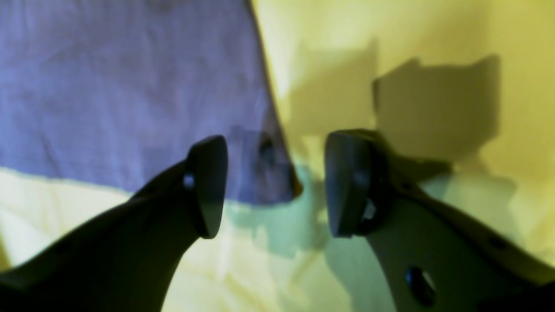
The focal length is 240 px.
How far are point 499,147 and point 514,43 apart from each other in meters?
0.04

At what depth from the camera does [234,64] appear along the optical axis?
0.400ft

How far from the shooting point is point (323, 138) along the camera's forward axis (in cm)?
11.9

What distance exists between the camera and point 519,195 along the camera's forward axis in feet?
0.31

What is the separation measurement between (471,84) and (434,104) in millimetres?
14

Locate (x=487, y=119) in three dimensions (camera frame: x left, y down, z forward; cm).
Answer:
(-8.2, -1.6, 9.3)

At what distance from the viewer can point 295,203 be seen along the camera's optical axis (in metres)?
0.13

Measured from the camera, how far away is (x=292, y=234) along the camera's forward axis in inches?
5.24

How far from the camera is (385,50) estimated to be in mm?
100

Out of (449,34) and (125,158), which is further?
(125,158)

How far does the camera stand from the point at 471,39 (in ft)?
0.29

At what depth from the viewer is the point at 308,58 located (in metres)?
0.11

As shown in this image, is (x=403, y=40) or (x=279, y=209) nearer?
(x=403, y=40)

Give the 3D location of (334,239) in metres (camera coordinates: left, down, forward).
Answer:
(-0.028, 0.043, 0.127)

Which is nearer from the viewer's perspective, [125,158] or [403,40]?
[403,40]

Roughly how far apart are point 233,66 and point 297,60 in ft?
0.11

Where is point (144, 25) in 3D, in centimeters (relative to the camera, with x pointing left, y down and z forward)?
(7.7, -7.5, 13.2)

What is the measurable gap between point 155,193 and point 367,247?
10.3 centimetres

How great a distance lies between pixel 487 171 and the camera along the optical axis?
0.10 meters

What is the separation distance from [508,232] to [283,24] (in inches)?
5.37

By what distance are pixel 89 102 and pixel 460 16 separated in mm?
208
